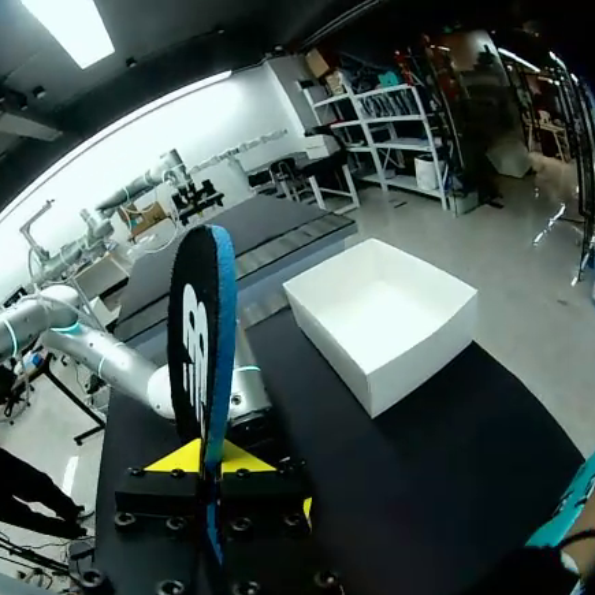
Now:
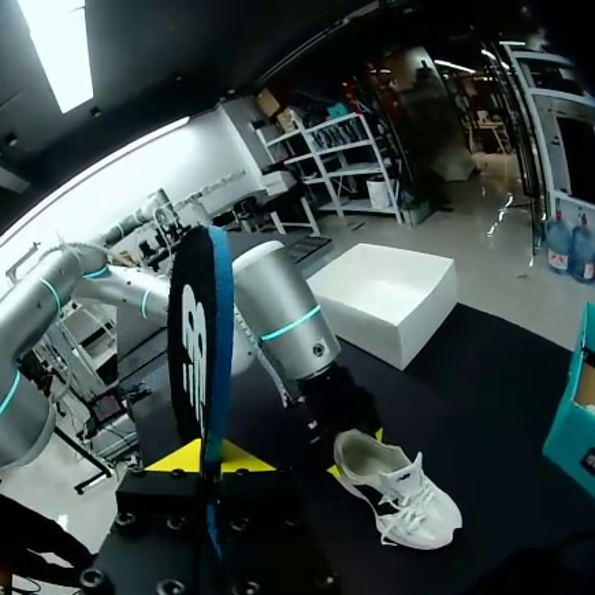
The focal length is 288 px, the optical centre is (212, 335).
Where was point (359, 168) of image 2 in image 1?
[407, 144]
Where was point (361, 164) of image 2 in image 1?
[411, 140]
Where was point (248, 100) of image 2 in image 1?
[296, 58]
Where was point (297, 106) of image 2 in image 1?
[347, 69]
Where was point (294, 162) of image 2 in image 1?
[341, 126]
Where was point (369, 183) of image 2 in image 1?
[417, 161]
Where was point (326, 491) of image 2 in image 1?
hidden
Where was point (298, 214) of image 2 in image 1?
[339, 181]
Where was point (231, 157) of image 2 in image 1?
[275, 115]
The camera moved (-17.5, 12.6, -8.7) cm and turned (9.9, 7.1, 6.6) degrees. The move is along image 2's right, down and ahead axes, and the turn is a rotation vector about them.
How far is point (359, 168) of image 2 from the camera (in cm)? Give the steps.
Match in image 1: (407, 144)
Lens distortion: too large to triangulate
Depth by eye ≈ 294.5 cm
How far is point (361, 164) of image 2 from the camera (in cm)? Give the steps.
Match in image 1: (411, 140)
Lens distortion: too large to triangulate
Depth by eye ≈ 304.8 cm
